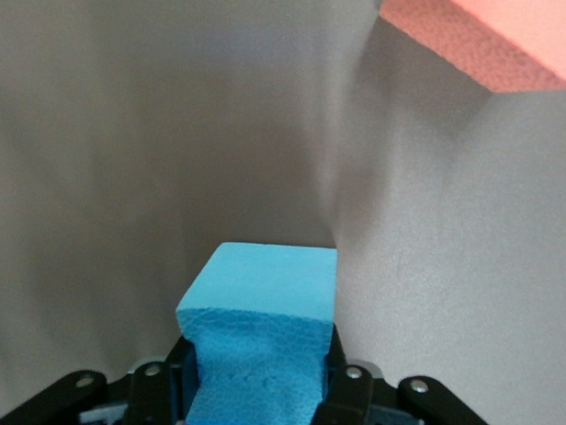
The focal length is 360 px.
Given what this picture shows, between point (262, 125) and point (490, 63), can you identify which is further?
point (262, 125)

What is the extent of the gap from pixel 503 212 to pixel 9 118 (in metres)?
0.25

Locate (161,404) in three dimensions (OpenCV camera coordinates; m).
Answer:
(-0.032, 0.050, 0.092)

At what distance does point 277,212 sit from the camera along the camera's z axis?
6.97 inches

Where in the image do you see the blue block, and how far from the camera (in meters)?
(262, 329), 0.125 meters

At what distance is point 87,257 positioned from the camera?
0.20 metres

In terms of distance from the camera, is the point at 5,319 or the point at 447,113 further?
the point at 5,319

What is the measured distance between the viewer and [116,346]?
219mm

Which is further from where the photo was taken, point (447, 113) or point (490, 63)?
point (447, 113)

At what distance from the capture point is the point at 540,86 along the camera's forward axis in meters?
0.11

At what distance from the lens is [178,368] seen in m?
0.12

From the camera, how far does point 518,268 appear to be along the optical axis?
16.5cm

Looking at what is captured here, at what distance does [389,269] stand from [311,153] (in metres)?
0.07

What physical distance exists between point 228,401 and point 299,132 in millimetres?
117

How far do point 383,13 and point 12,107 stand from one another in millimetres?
185

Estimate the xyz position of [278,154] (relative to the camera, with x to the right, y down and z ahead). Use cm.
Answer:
(-0.2, -2.7, 16.8)

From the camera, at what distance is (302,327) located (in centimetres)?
12.2

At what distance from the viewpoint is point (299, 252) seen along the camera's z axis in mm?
170
